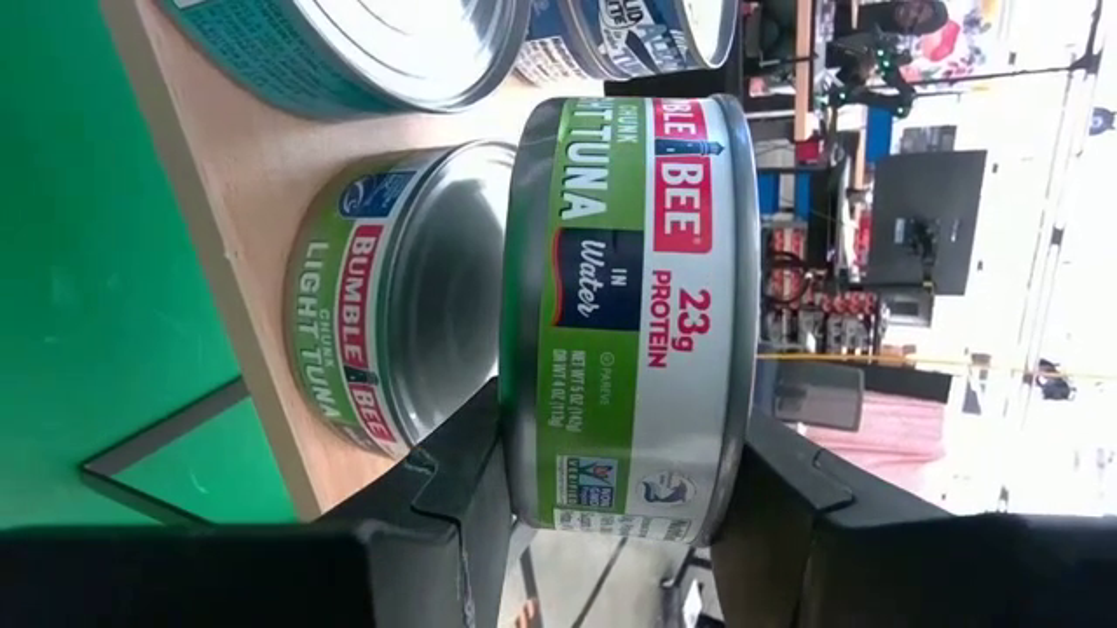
<question>wondering how long the tuna can located at (630, 311) is
Use millimetres. A rough figure will do. Tell me briefly.</question>
<answer>Roughly 70 millimetres.</answer>
<question>How far is the tuna can located at (630, 311) from where the picture was taken? Use millimetres. A rough figure will do. Tell me briefly.</question>
<answer>Maybe 74 millimetres.</answer>
<question>How wide do my fingers need to spread to hold the tuna can located at (630, 311)? Use millimetres. A rough figure will do. Tell me briefly.</question>
<answer>Just about 34 millimetres.</answer>
